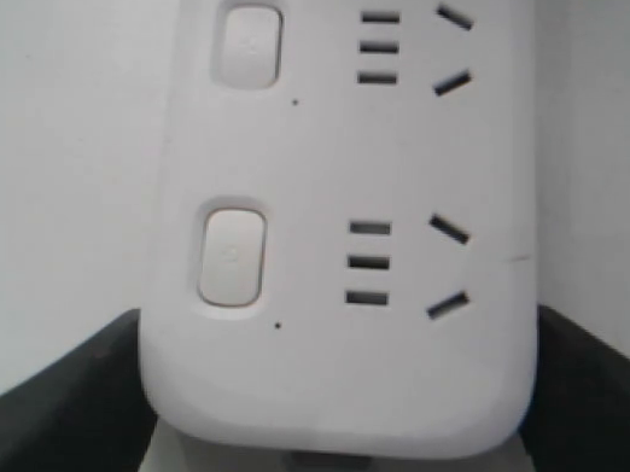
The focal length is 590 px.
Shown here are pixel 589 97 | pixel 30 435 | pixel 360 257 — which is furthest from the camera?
pixel 589 97

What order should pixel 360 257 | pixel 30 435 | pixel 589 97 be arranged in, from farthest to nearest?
1. pixel 589 97
2. pixel 360 257
3. pixel 30 435

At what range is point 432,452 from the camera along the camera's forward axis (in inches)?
3.74

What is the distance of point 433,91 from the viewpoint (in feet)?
0.343

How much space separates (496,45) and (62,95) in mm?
104

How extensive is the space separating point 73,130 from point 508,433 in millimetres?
118

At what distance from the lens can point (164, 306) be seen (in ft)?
0.331

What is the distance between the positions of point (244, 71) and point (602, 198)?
0.087 m

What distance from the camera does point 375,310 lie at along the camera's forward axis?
0.097 meters

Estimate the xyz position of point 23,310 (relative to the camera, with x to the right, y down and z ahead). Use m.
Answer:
(-0.066, 0.017, 0.139)

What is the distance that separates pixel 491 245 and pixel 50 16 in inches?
4.90

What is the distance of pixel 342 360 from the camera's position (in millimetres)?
96

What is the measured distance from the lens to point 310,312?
9.8 cm

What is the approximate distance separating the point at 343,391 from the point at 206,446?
0.161ft

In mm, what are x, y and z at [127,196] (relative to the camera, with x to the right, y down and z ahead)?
(-44, -9, 142)

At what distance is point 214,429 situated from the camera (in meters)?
0.097

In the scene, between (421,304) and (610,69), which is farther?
(610,69)

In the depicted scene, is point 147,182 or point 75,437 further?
point 147,182

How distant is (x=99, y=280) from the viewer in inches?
5.48

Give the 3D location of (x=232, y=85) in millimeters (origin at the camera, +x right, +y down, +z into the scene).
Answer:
(-15, -28, 108)

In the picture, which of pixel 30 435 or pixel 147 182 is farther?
pixel 147 182

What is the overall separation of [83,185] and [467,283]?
0.094 m

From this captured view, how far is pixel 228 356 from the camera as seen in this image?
98mm
